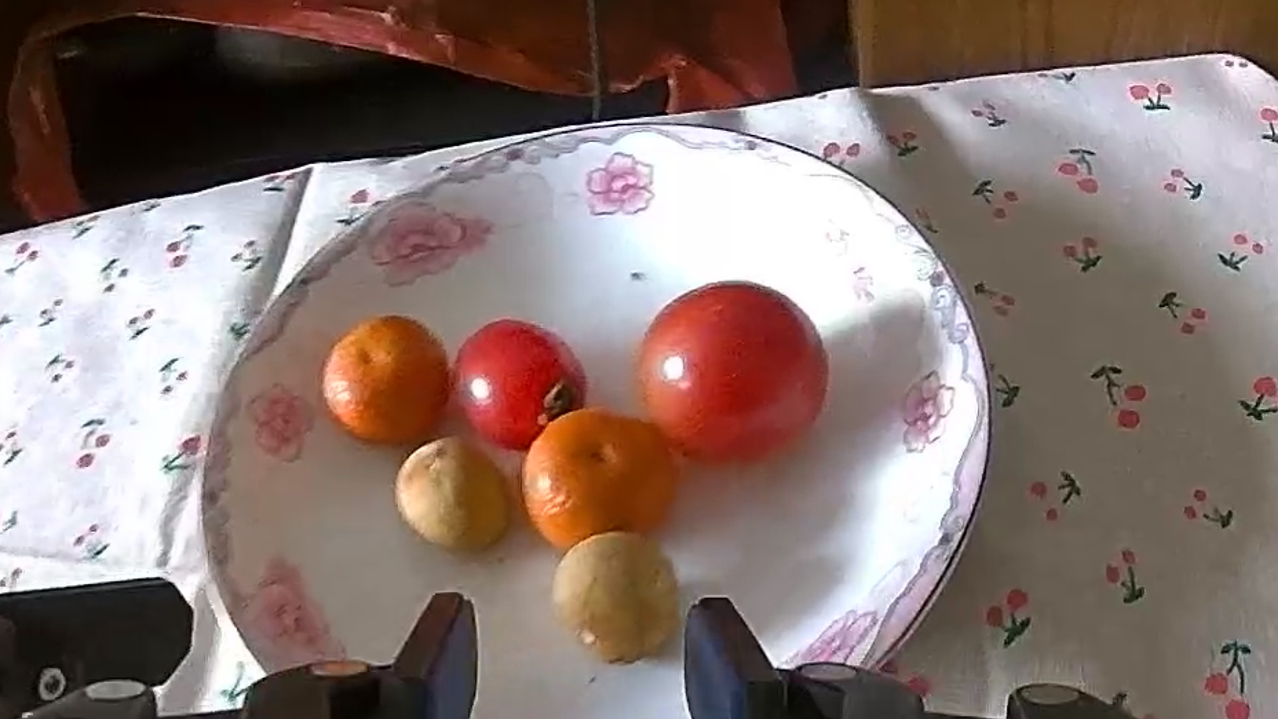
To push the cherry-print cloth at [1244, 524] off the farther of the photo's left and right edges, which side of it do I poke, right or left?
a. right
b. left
a
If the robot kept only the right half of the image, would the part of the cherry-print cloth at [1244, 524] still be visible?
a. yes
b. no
a
